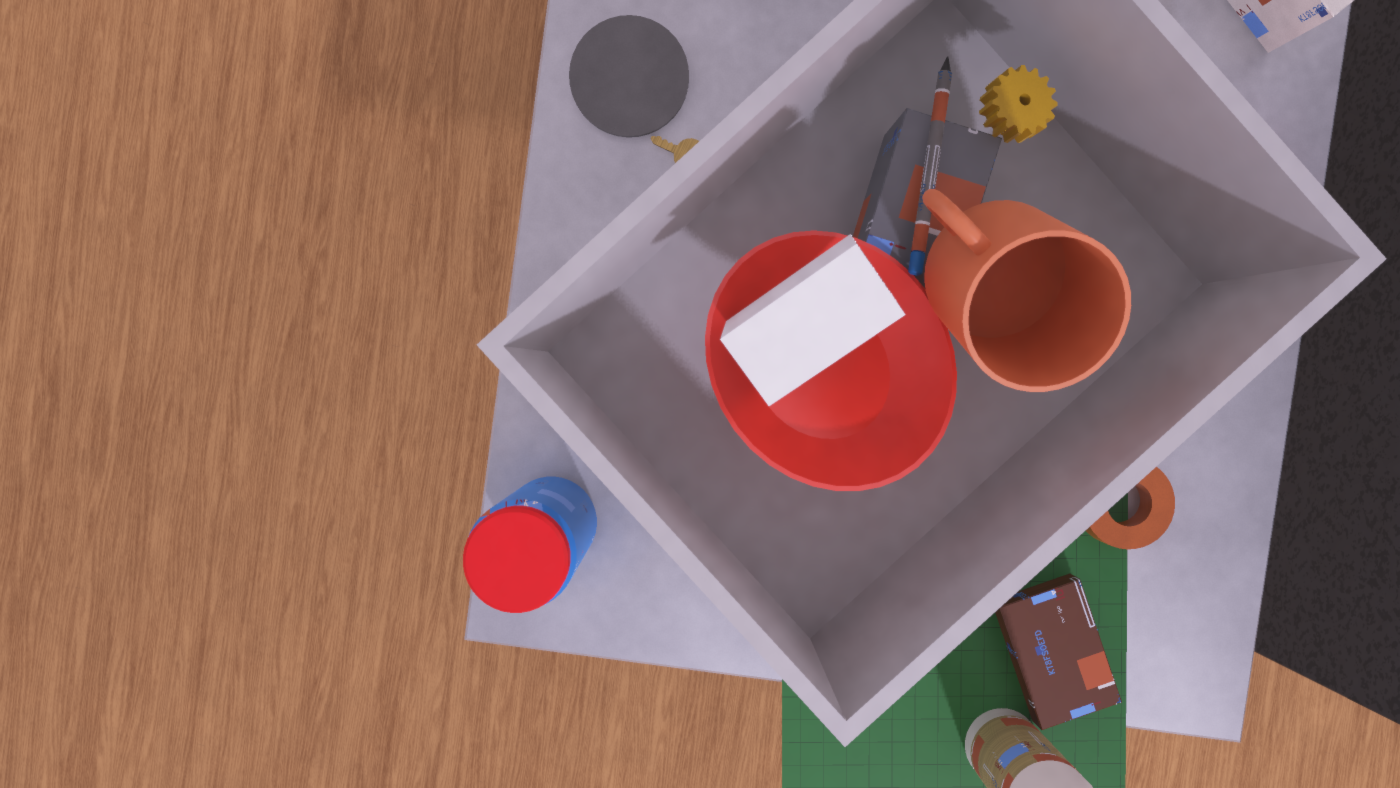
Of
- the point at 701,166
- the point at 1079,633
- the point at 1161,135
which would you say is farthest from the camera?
the point at 1079,633

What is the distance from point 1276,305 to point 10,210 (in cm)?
147.4

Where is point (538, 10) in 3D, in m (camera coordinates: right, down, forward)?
(-0.216, -0.512, 1.316)

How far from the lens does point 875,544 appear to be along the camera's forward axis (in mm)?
709

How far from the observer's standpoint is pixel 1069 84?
0.65 meters

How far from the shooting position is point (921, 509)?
0.71 m

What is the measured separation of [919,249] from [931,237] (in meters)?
0.02

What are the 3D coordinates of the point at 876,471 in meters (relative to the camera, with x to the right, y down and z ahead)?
(0.104, 0.046, 0.581)

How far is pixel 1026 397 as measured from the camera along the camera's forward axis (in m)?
0.71

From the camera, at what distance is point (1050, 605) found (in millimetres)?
694

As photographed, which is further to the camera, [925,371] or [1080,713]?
[1080,713]

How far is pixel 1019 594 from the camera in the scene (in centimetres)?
70.5

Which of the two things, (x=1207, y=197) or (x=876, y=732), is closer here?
(x=1207, y=197)

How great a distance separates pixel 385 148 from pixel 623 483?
0.95 metres

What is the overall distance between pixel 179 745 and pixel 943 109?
1.30 metres

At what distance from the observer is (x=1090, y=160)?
0.70 metres

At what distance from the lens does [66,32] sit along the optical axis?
1.31m

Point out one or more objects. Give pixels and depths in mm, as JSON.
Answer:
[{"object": "jar", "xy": [529, 545], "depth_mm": 560}, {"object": "box", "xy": [1057, 652], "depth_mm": 694}]
